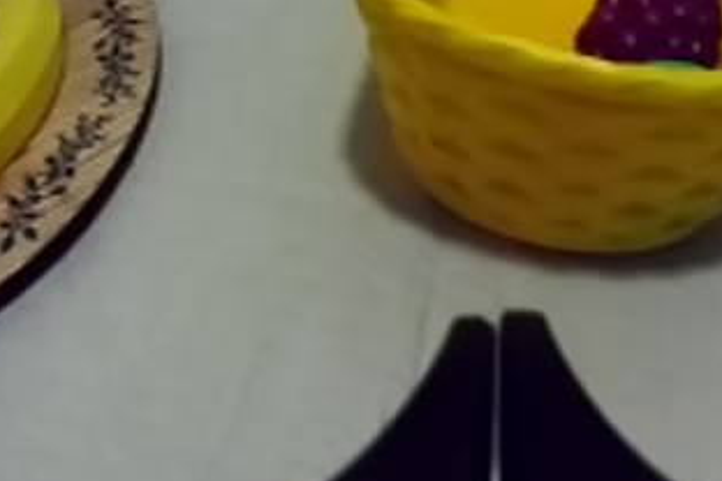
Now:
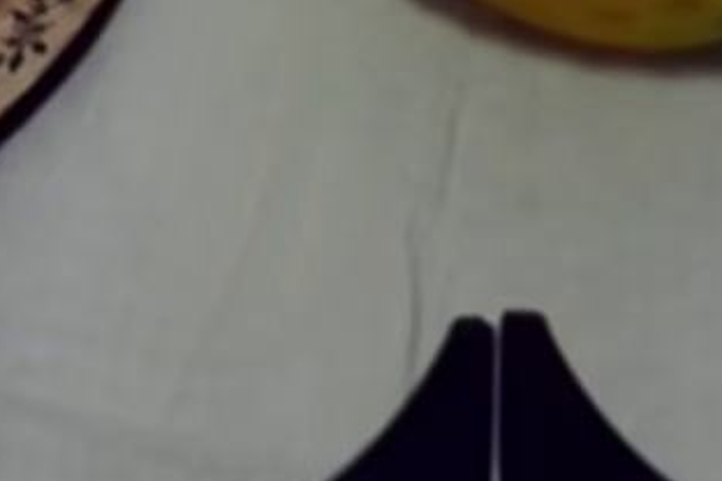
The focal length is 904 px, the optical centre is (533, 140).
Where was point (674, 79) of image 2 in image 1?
[627, 284]
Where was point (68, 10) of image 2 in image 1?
[59, 202]
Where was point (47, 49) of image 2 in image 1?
[37, 236]
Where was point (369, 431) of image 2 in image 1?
out of view
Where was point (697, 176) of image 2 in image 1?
[649, 371]
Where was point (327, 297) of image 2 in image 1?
[301, 474]
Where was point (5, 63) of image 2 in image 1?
out of view
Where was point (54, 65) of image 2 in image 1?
[43, 252]
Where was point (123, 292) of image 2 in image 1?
[108, 459]
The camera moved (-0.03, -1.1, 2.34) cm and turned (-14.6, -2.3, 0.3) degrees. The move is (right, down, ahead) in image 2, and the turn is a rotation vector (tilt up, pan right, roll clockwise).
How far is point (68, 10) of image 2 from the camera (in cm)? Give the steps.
Same point in image 1: (59, 202)
Lens distortion: too large to triangulate
Depth ≈ 28.7 cm
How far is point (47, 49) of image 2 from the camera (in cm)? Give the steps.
Same point in image 1: (37, 236)
Lens distortion: too large to triangulate
Depth ≈ 27.8 cm
